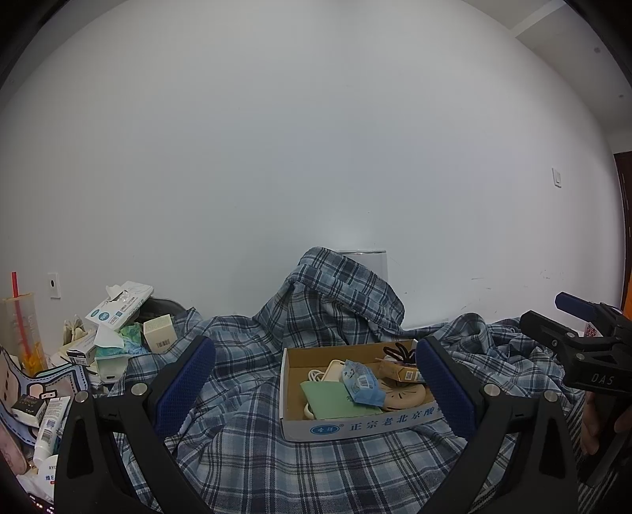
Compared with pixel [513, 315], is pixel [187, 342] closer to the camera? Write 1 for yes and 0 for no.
1
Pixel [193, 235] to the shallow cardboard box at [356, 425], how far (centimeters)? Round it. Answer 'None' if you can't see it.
51
